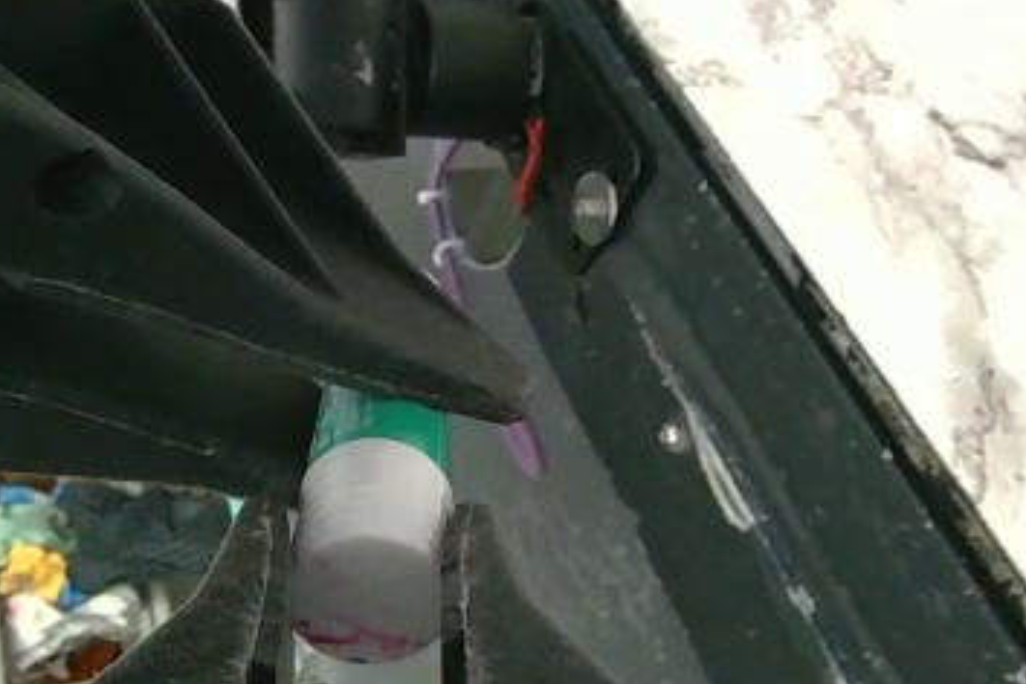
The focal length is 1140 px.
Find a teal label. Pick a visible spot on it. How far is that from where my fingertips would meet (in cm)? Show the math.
Where the fingertips would meet: at (393, 522), depth ≈ 14.9 cm
Teal label: at (355, 415), depth ≈ 15.3 cm
Forward = object depth − fingertip depth = 15.3 − 14.9 = 0.4 cm
Right of the fingertips ≈ -0.5 cm
Down from the fingertips ≈ -1.4 cm
Total distance = √(forward² + right² + down²) = √(0.4² + (-0.5)² + (-1.4)²) = 1.5 cm
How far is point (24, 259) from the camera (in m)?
0.119
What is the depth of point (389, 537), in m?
0.129
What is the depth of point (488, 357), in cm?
16.5
